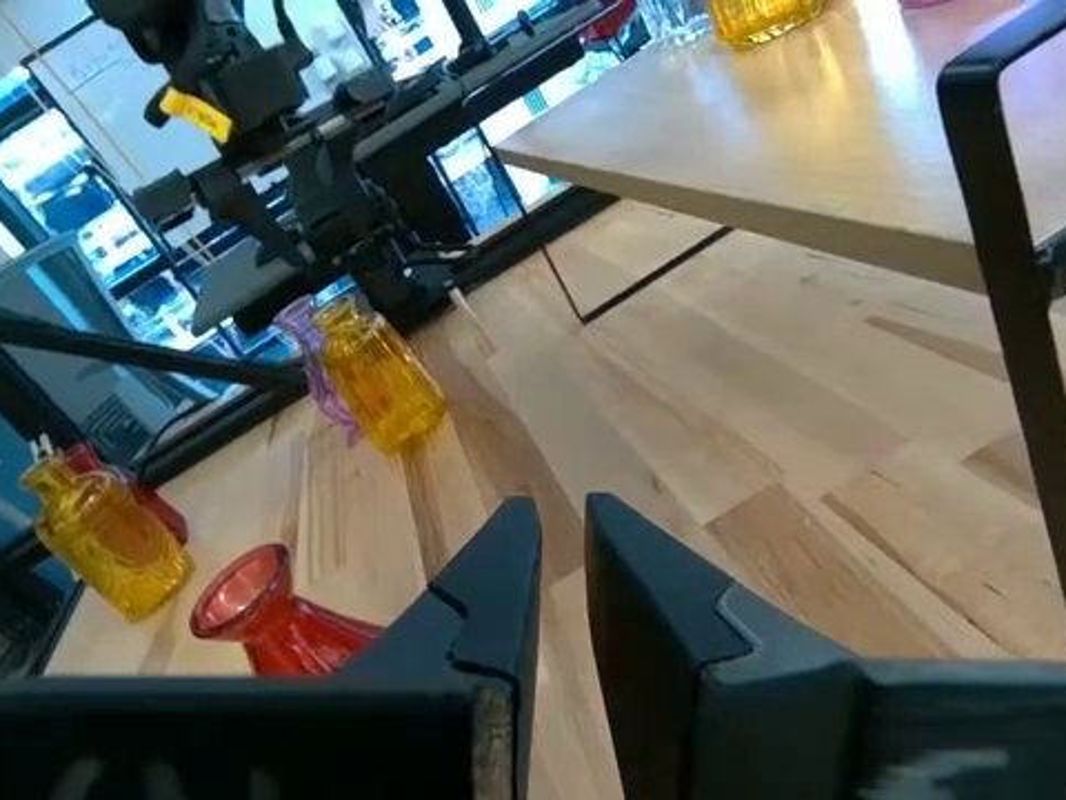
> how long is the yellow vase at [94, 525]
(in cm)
Maybe 13.1 cm.
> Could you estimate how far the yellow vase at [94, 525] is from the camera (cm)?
Roughly 50.3 cm.
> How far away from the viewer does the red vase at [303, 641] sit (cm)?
26.7 cm.
